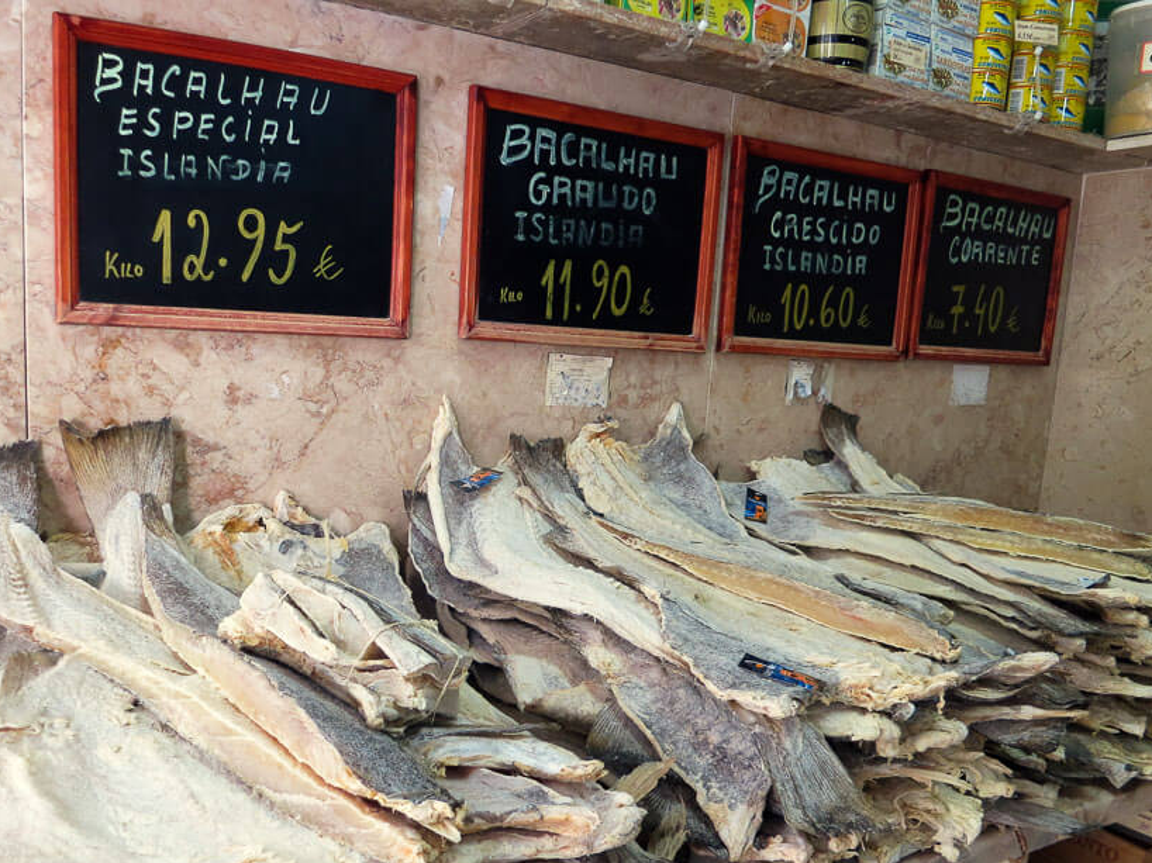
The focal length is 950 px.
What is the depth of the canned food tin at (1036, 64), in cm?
231.4
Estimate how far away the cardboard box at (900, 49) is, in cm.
211.1
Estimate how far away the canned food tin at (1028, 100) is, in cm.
232.8
